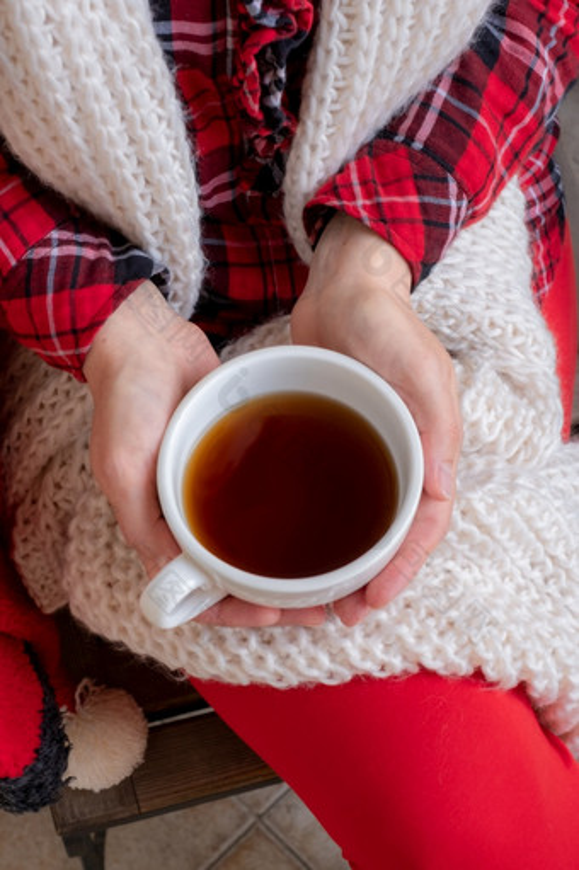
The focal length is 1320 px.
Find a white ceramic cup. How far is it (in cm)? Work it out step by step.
Pixel: (222, 397)
Opposite edges: (160, 625), (365, 366)
Apparent size = √((365 − 160)² + (625 − 366)²) = 330 px
Physical size ≈ 13.2 cm
Distance = focal length × physical size / apparent size = 1320 × 13.2 / 330 = 52.8 cm
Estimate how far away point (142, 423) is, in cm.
57.0
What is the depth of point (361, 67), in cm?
58.4
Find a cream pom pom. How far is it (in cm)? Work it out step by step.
Pixel: (104, 736)
Opposite edges: (97, 790), (109, 688)
Apparent size = √((109 − 97)² + (790 − 688)²) = 103 px
Physical size ≈ 5.6 cm
Distance = focal length × physical size / apparent size = 1320 × 5.6 / 103 = 71.8 cm
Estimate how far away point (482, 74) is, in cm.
63.8
